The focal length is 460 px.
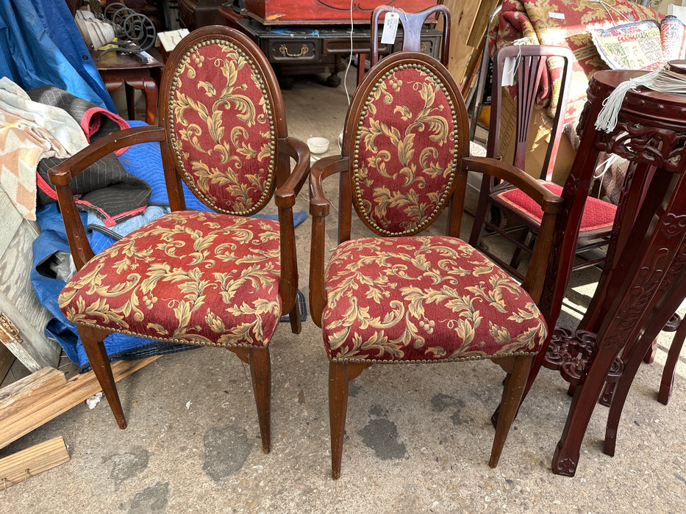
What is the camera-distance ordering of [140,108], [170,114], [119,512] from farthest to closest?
[140,108] > [170,114] > [119,512]

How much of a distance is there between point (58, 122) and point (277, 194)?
1.32m

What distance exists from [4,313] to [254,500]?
0.94 meters

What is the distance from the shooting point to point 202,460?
134 centimetres

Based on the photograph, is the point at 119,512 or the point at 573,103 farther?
the point at 573,103

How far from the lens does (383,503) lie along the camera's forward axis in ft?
4.12

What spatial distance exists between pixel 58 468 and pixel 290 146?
3.74 ft

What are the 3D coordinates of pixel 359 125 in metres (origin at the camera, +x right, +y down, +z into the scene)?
(0.05, -0.39, 1.36)

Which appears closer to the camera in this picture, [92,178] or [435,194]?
[435,194]

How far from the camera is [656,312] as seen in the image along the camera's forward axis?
1227 millimetres

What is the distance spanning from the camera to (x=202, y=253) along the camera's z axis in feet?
4.15

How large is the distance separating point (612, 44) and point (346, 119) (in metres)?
1.99

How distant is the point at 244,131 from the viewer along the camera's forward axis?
4.61ft

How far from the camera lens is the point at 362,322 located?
3.51ft

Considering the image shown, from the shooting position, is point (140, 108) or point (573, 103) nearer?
point (573, 103)

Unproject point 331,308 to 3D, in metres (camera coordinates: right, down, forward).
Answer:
(-0.03, 0.13, 1.12)

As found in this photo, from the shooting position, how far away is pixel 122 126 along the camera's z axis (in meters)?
2.11

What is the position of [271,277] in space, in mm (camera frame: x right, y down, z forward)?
(-186, 55, 1197)

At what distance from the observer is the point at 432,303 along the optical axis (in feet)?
3.67

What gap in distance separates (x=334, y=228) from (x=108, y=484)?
159 cm

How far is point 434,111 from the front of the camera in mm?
1365

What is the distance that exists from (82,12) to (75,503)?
2941 millimetres

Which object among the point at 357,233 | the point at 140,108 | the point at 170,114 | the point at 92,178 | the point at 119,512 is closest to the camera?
the point at 119,512
